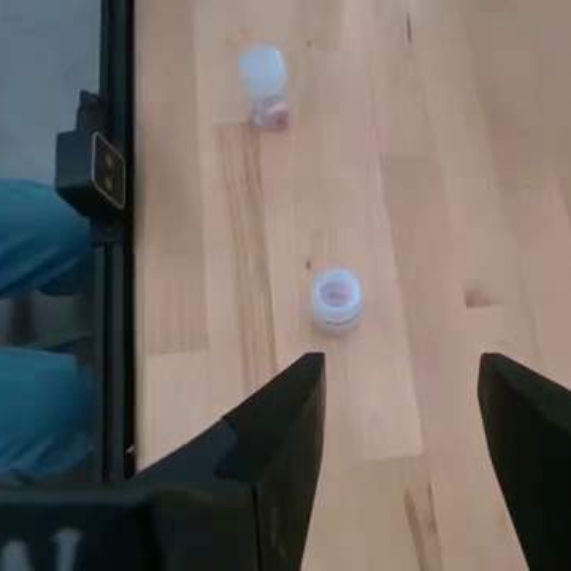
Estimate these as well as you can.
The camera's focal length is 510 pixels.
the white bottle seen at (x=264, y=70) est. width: 2.9 cm
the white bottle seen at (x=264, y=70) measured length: 6.5 cm
